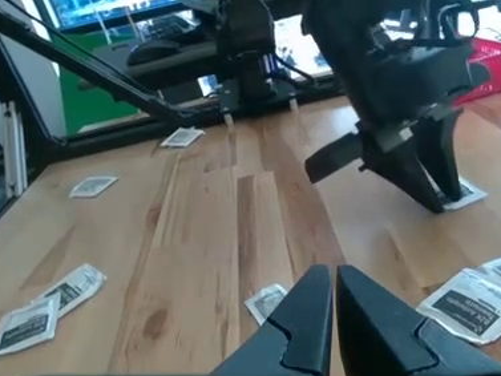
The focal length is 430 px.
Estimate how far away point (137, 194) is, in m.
0.534
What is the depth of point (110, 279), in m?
0.386
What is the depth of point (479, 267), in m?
0.309
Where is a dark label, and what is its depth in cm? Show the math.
Position in the image: (461, 307)
Edges: (442, 295), (489, 325)
Apparent size = sqrt((489 - 442)**2 + (325 - 295)**2) = 56 px
True size ~ 3.4 cm
Distance from the camera = focal length * true size / apparent size = 430 * 3.4 / 56 = 26.1 cm
